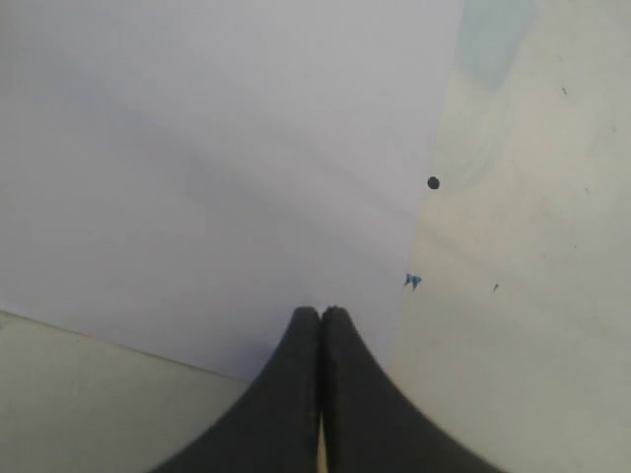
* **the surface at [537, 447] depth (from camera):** 5.2 in.
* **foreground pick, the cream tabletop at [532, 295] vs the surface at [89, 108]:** The surface at [89, 108].
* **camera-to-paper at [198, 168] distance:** 5.1 in.
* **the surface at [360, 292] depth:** 5.2 in.
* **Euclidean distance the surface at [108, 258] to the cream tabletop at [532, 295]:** 4.7 in.
